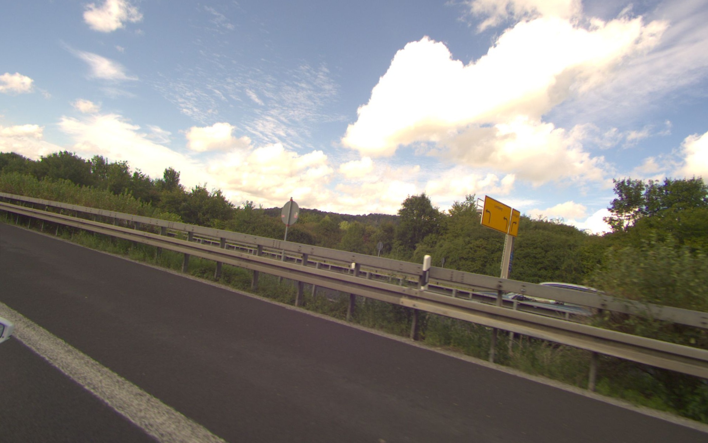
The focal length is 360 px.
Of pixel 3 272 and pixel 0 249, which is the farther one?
pixel 0 249

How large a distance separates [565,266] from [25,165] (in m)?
99.6

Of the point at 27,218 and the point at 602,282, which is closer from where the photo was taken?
the point at 602,282

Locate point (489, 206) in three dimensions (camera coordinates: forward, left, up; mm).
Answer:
(31564, -11654, 2096)

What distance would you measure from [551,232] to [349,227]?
30.5 meters

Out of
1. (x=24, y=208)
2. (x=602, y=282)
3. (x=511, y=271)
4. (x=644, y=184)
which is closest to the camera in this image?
(x=602, y=282)

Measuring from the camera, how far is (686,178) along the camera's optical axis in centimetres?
3593

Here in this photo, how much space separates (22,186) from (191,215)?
85.0 feet

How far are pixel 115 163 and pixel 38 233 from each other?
73.6 m

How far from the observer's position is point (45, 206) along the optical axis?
49.4 ft

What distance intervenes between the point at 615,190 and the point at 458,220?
58.0 feet

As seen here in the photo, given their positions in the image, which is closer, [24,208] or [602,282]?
[602,282]

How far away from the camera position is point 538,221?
47.2 m

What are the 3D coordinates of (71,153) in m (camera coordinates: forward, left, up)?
(60.91, 47.53, 12.57)

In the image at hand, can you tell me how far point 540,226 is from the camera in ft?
149

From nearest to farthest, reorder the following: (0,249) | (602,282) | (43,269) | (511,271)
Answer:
(602,282), (43,269), (0,249), (511,271)

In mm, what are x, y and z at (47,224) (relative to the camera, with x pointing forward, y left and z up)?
(14709, 12448, 274)

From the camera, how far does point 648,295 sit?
15.5 feet

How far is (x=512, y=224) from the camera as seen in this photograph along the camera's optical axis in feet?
115

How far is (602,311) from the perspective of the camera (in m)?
5.05

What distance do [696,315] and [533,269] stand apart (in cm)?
3638

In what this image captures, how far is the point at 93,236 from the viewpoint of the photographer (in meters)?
12.2

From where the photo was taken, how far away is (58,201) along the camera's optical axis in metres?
14.5
